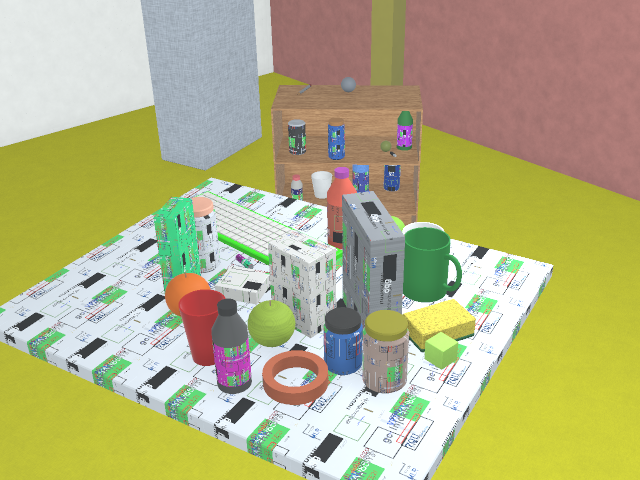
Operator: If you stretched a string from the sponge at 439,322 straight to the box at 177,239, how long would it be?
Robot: 0.49 m
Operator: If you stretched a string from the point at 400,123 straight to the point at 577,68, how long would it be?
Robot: 1.09 m
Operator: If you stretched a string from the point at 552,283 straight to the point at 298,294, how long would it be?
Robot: 1.80 m
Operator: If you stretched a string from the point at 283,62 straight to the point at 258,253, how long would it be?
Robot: 3.71 m
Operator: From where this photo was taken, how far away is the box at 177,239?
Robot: 1.37 m
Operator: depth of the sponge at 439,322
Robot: 1.30 m
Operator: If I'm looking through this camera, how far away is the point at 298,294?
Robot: 1.30 m
